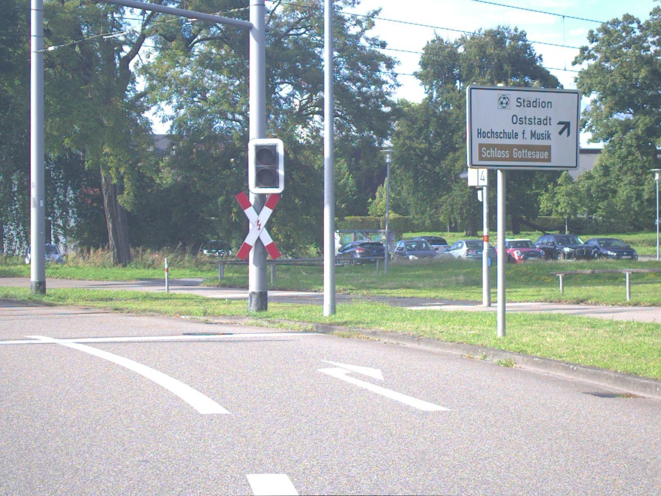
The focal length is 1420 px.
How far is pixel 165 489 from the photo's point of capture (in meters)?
8.32

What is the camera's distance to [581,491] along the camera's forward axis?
8.47 metres

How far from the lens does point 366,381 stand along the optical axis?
14550 millimetres

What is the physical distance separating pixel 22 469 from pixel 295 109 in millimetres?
42521

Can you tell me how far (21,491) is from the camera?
8.23 m

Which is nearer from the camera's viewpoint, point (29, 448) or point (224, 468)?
point (224, 468)

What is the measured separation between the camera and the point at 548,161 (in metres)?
19.3

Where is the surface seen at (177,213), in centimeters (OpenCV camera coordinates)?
(-614, -135, 5667)

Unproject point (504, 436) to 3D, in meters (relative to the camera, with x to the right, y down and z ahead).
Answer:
(1.31, 1.41, 10.68)

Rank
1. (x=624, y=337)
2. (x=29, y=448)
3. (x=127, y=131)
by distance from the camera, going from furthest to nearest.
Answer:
1. (x=127, y=131)
2. (x=624, y=337)
3. (x=29, y=448)

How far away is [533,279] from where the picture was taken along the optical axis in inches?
1774

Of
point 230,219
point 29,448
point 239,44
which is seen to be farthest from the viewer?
point 230,219

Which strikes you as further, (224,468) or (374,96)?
(374,96)

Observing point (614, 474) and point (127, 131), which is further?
point (127, 131)

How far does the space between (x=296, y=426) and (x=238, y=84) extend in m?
44.1

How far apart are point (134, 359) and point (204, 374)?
6.04 ft

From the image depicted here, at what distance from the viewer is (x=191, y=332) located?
21.9 meters

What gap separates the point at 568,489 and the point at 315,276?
33536mm

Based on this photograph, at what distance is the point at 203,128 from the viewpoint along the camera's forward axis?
52.5m

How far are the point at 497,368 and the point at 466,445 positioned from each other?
616 cm

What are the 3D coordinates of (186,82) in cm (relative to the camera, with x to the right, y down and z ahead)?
(-539, -616, 5309)

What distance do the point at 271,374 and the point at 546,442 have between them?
5432 millimetres

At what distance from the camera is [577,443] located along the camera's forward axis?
1034 cm
